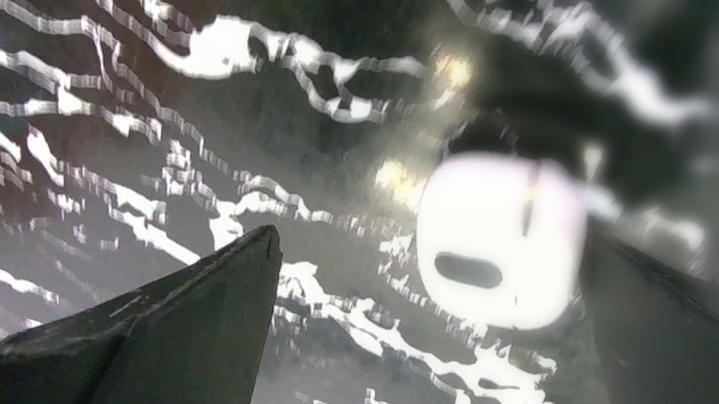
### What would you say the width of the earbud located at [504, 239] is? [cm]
4.5 cm.

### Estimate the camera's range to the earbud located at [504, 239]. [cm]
12.8 cm.

